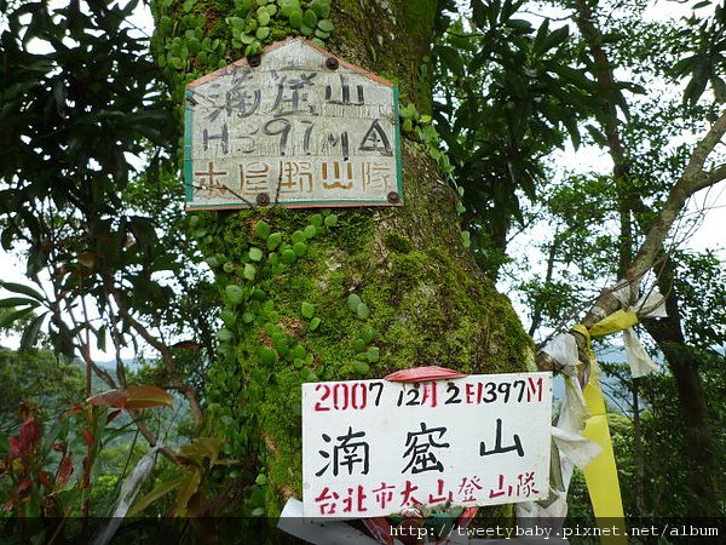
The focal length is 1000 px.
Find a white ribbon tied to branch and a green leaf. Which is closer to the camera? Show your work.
White ribbon tied to branch: at (641, 310), depth ≈ 145.2 cm
Green leaf: at (155, 494), depth ≈ 107.0 cm
Comparison: 107.0 < 145.2
Closer to the camera: green leaf
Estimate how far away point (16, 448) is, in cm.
105.3
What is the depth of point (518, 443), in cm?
111.3
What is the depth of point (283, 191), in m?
1.193
